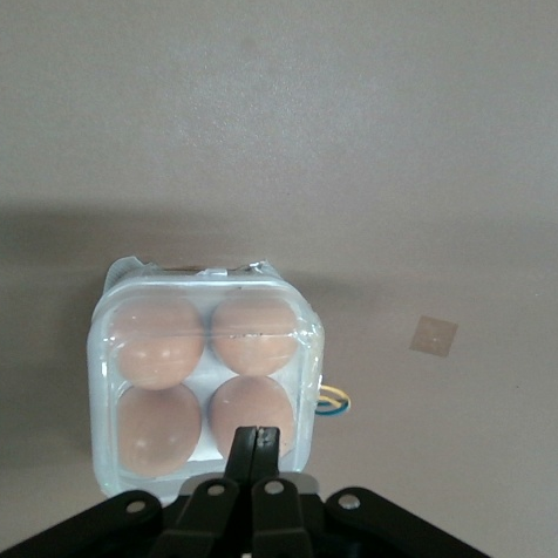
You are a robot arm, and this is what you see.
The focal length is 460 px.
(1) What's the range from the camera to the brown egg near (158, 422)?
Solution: 20.8 cm
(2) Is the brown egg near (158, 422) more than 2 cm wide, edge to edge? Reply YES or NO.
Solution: YES
